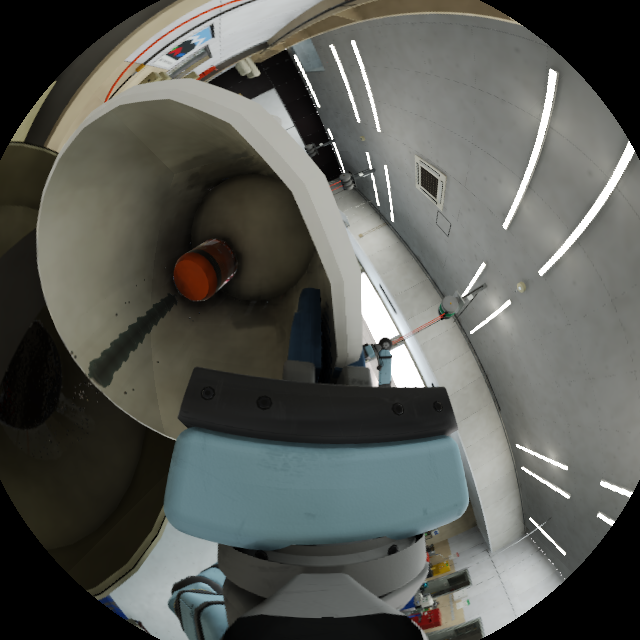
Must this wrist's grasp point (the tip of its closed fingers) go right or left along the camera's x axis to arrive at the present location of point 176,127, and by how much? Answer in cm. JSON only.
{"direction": "left", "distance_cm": 7.4}

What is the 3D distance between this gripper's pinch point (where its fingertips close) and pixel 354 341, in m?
0.056

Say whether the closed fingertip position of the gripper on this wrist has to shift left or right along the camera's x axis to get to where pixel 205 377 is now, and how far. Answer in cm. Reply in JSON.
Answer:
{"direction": "left", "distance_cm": 3.6}

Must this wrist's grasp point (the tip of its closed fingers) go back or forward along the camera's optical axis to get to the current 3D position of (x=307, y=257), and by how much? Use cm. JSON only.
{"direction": "forward", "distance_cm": 15.8}

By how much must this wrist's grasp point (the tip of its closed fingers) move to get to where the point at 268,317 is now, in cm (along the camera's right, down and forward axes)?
(-6.7, 0.0, 14.5)

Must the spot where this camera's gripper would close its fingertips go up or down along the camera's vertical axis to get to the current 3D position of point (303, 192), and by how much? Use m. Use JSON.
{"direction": "up", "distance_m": 0.030}

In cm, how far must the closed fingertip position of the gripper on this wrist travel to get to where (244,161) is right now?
15.8

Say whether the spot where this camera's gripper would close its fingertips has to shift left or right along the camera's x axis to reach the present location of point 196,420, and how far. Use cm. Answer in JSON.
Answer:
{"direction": "left", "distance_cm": 3.4}

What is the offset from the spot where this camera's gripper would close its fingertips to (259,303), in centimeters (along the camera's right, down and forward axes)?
(-9.1, -2.1, 18.5)

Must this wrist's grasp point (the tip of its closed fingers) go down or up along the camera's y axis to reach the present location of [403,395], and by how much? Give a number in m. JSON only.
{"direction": "down", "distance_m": 0.030}

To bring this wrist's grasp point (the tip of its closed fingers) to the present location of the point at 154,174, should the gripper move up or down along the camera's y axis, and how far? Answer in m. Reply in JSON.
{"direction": "up", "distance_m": 0.120}

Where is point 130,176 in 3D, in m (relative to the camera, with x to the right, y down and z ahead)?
(-0.145, -0.110, 0.092)

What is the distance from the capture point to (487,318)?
3879mm

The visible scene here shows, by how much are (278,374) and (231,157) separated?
7.71 inches

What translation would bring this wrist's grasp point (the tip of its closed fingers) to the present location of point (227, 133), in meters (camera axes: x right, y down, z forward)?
(-0.038, -0.075, -0.071)

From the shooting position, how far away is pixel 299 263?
0.294 meters

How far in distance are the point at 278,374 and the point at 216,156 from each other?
0.198 meters

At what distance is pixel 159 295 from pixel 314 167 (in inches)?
10.05

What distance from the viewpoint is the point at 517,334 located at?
2.949m

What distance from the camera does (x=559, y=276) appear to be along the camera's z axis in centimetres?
149.7
